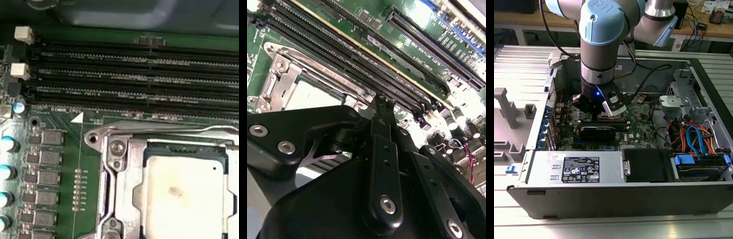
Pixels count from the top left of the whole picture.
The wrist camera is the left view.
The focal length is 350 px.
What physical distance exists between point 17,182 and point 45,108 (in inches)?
1.67

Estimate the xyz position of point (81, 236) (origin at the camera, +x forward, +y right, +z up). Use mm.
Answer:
(175, -20, -60)

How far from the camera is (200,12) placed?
18.1cm

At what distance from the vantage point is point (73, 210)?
17.6 cm

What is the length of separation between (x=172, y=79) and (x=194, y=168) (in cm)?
4.9

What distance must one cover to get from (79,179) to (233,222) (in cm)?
7.8

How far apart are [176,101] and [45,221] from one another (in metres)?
0.093

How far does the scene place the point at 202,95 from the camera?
0.633 ft

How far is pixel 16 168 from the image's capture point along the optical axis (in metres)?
0.177

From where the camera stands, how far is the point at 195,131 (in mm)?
188

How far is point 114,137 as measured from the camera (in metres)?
0.182

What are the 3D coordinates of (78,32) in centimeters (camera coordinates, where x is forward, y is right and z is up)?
(19.5, -2.3, 4.9)

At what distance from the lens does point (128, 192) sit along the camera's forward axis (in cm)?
17.5

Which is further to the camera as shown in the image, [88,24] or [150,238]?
[88,24]

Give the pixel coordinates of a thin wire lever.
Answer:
(183,130)

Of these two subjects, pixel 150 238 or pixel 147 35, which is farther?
pixel 147 35

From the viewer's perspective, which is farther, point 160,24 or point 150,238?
point 160,24

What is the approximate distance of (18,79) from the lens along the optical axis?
17.4 centimetres
